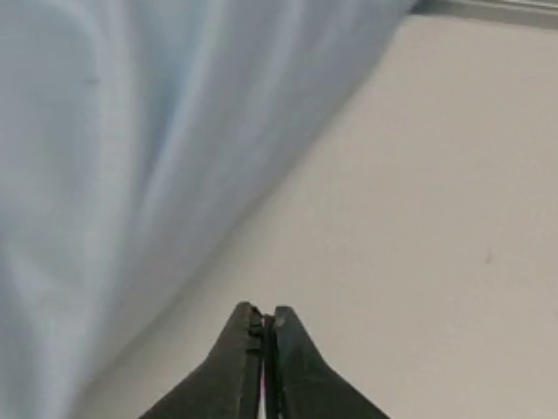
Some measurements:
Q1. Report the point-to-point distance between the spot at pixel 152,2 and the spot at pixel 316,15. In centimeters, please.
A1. Estimated: 13.4 centimeters.

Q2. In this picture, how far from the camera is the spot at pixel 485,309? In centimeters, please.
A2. Roughly 47.1 centimeters from the viewpoint.

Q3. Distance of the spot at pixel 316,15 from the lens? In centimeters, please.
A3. Somewhere near 55.3 centimeters.

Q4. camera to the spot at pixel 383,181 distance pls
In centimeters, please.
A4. Roughly 52.3 centimeters.

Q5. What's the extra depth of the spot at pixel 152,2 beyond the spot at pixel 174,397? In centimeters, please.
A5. by 39.1 centimeters

